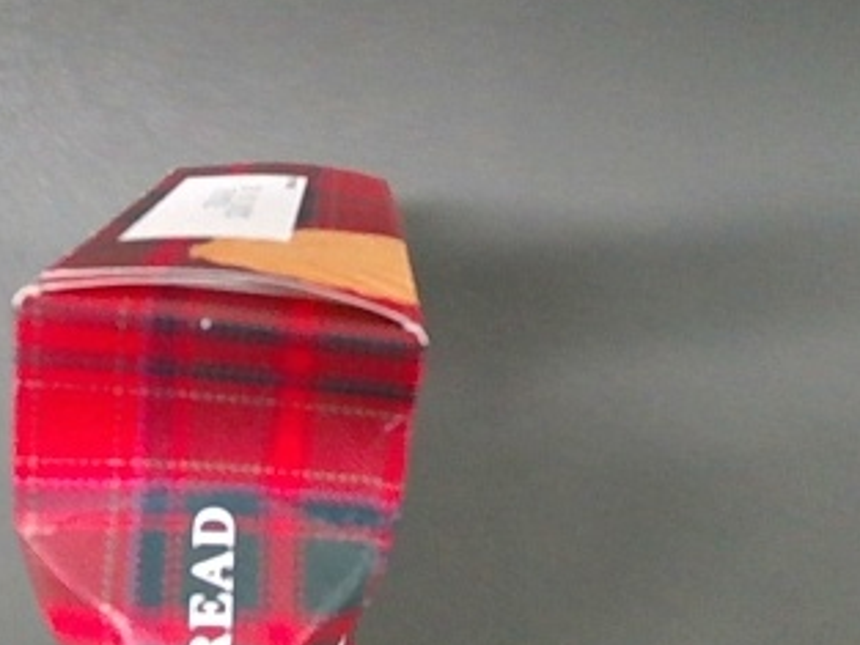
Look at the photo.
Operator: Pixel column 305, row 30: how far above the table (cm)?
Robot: 0.0 centimeters
